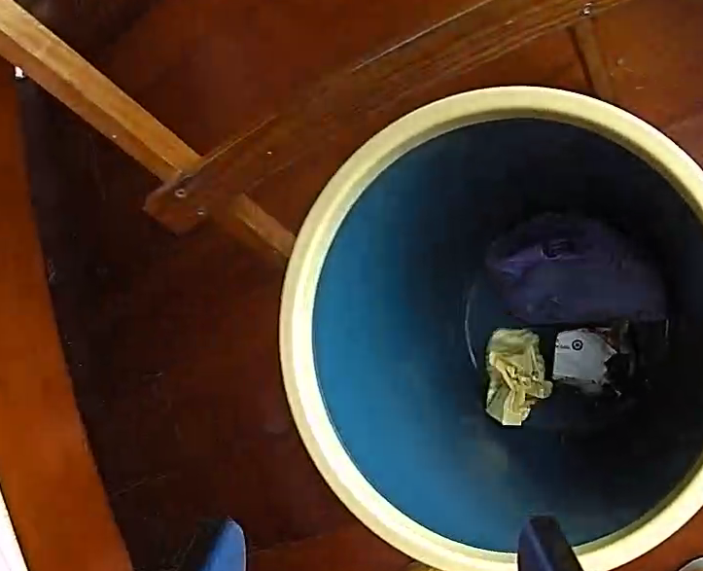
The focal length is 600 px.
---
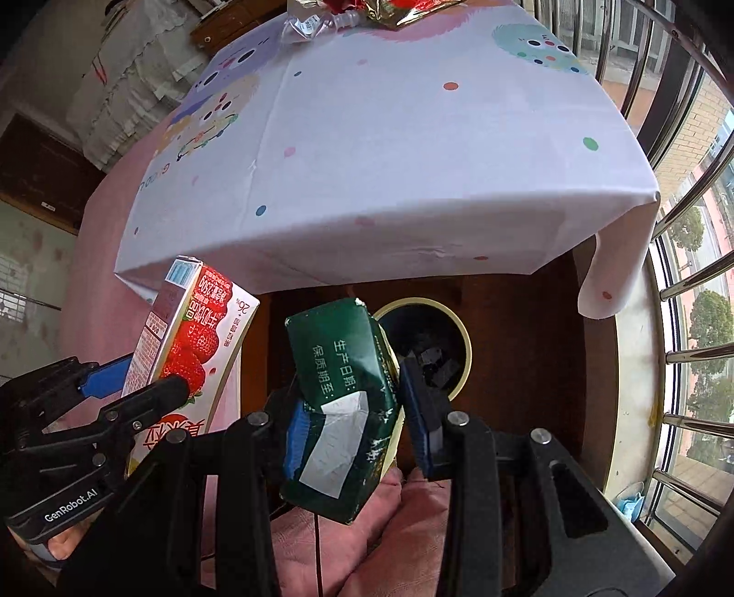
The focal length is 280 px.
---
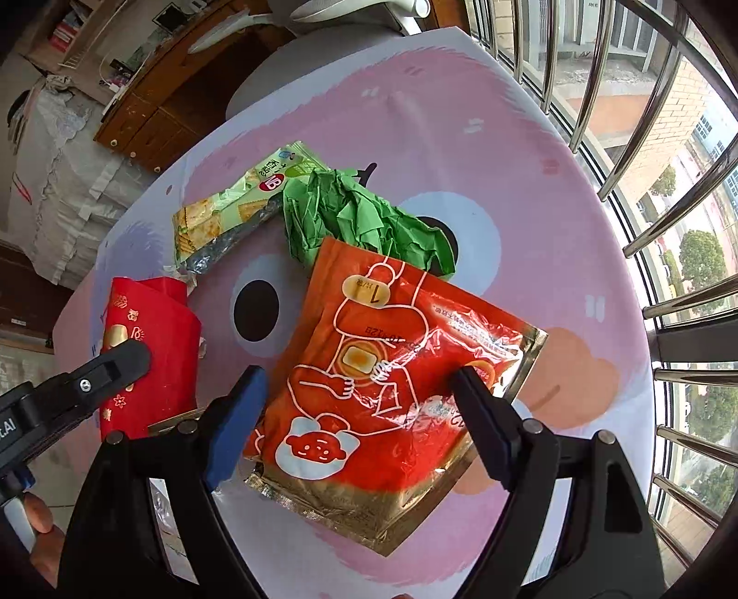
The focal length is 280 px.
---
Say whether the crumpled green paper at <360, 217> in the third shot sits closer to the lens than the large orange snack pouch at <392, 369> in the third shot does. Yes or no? No.
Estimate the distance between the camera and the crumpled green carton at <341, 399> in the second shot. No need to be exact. 9 cm.
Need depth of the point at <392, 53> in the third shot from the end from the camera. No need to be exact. 38 cm.
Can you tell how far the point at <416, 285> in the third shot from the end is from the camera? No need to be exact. 42 cm.
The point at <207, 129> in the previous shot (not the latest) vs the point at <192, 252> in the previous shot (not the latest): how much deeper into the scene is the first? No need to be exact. 7 cm.
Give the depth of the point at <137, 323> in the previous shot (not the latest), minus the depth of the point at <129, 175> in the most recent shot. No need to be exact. -53 cm.
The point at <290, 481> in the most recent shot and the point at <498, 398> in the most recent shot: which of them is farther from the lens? The point at <290, 481> in the most recent shot.
